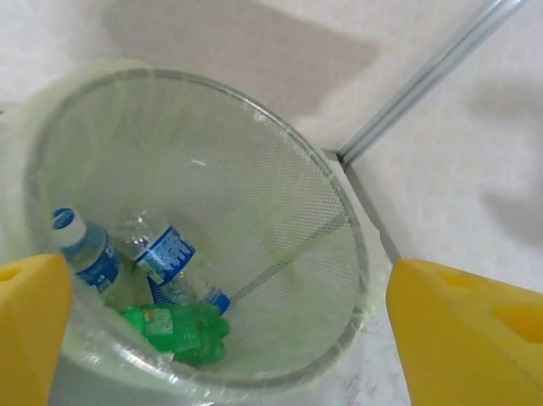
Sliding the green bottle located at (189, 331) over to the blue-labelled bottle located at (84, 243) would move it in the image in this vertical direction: up.
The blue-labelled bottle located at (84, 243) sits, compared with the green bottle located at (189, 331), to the left in the photo.
